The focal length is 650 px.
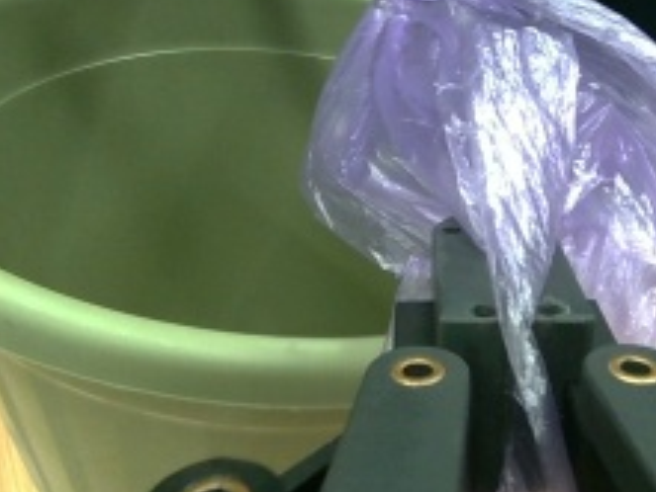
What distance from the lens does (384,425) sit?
6.1 cm

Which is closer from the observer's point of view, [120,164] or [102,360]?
[102,360]

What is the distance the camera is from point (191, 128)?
0.287m

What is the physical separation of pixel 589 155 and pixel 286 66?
0.188 m

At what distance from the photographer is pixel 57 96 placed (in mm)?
240

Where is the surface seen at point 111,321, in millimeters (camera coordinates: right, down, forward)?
(-35, 12, 115)

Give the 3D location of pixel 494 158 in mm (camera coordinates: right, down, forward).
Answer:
(28, -15, 107)

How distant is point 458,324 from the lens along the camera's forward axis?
0.077 metres

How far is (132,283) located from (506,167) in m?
0.219

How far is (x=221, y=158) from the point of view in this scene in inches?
11.78

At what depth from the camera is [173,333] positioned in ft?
0.376

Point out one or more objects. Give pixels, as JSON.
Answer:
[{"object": "bag", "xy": [577, 155]}]

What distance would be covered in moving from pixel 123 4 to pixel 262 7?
0.055m

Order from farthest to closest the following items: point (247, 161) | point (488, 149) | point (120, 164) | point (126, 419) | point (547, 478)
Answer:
1. point (247, 161)
2. point (120, 164)
3. point (126, 419)
4. point (488, 149)
5. point (547, 478)

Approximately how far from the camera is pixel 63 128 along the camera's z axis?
9.66 inches

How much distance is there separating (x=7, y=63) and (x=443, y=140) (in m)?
0.164

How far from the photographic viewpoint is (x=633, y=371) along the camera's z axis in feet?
0.215

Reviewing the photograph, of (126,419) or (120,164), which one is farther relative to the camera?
(120,164)
